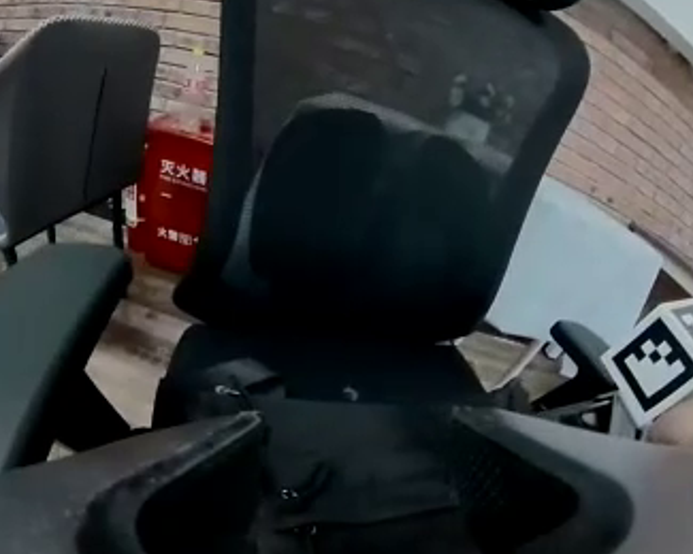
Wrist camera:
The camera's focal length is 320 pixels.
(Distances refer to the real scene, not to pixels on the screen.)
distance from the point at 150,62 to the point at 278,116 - 45.6 centimeters
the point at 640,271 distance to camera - 53.8 centimeters
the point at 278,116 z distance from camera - 32.5 centimeters
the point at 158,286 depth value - 104.8 centimeters
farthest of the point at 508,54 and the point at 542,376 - the point at 542,376
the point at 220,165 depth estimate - 33.4 centimeters
